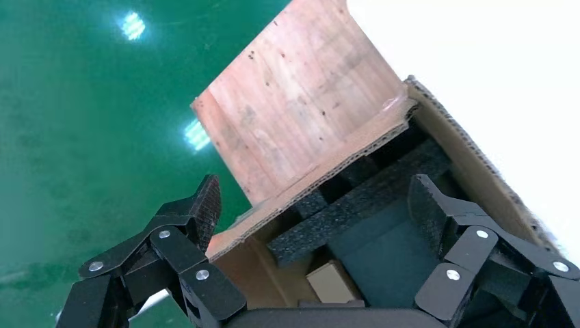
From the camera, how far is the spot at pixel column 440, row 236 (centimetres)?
About 12.2 centimetres
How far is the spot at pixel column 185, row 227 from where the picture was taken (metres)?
About 0.116 metres
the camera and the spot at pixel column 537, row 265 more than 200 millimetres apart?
No
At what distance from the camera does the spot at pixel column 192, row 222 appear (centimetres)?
About 12.1 centimetres
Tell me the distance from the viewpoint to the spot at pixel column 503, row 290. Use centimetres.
About 9.9 centimetres
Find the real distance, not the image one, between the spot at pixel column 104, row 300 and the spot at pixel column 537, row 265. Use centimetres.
About 12.8 centimetres
